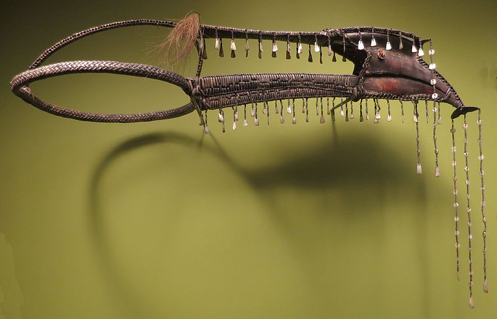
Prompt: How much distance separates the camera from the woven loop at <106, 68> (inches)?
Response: ~19 in

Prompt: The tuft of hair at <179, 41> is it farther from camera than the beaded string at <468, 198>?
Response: no

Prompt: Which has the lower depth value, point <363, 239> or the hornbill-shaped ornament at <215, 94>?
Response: the hornbill-shaped ornament at <215, 94>

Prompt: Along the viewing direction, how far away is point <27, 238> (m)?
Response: ~0.66 m

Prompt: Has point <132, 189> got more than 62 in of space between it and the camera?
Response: no

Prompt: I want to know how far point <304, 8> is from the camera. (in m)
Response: ~0.68 m

